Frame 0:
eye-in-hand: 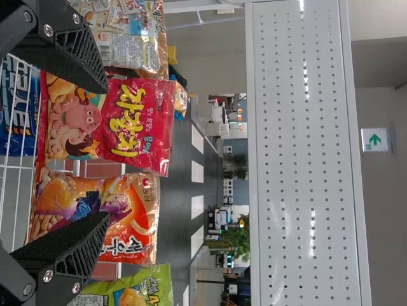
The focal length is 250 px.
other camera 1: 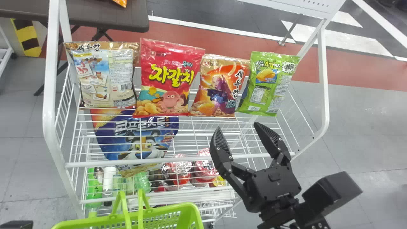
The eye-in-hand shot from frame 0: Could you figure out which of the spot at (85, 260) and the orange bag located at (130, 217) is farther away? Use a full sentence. Ranking the spot at (85, 260) and the orange bag located at (130, 217) by depth, the farther comes out as the orange bag located at (130, 217).
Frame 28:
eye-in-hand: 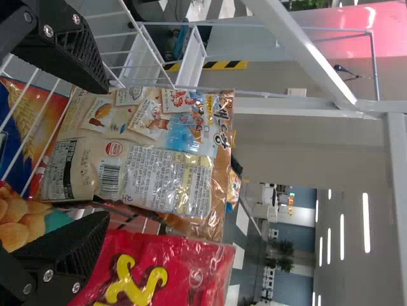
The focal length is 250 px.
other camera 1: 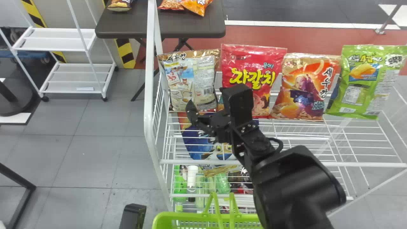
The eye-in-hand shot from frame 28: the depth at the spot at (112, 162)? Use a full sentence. From where the picture was taken, the spot at (112, 162) is about 23.7 cm away.
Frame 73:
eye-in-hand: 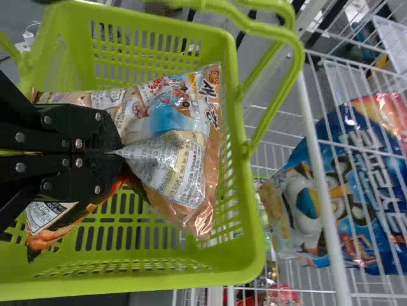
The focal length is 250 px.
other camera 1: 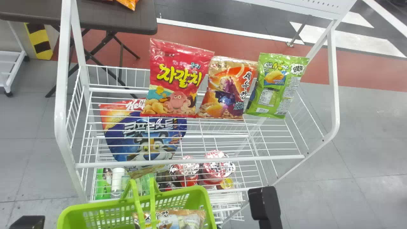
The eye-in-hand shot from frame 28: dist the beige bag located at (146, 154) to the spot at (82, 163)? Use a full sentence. The estimated distance from the spot at (82, 163) to the beige bag located at (146, 154) is 6.4 cm.
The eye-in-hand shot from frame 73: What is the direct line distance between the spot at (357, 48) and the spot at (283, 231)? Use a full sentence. The distance from the spot at (357, 48) to the spot at (283, 231) is 244.6 cm.
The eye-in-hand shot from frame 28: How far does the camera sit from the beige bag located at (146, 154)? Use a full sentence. The range from the camera to the beige bag located at (146, 154) is 24.2 cm.
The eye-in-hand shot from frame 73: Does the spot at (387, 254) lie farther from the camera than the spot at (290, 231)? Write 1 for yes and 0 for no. 0
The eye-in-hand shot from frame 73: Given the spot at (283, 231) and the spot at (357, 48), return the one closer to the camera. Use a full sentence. Of the spot at (283, 231) and the spot at (357, 48), nearest the camera position is the spot at (283, 231).
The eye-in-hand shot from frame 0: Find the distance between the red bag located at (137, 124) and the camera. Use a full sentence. The distance between the lens and the red bag located at (137, 124) is 43.5 cm.
